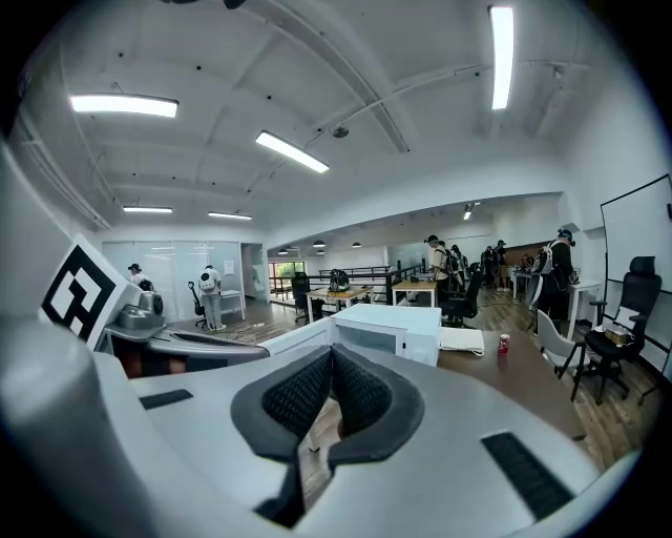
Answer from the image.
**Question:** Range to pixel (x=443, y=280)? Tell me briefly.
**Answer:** In camera coordinates, pixel (x=443, y=280) has a depth of 2.67 m.

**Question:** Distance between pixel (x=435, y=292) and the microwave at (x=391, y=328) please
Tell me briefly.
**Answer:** The estimated distance from the microwave at (x=391, y=328) to pixel (x=435, y=292) is 2.49 m.

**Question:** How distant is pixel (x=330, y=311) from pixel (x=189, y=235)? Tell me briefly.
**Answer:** Between pixel (x=189, y=235) and pixel (x=330, y=311), the distance is 4.79 m.

